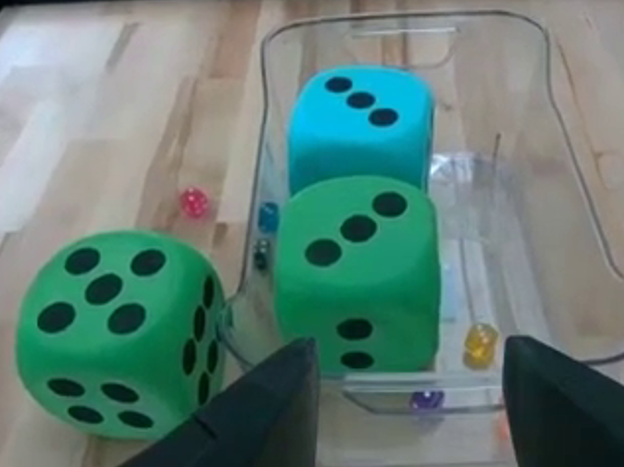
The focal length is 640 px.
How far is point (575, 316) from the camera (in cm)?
36.4
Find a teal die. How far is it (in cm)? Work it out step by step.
Location: (359, 134)
Edge pixels: (290, 131), (432, 131)
Size in pixels = 432 - 290 = 142 px
Real size ≈ 8.0 cm
Depth = focal length · real size / size in pixels = 640 · 8.0 / 142 = 36.1 cm
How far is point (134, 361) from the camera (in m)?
0.273
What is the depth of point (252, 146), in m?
0.482
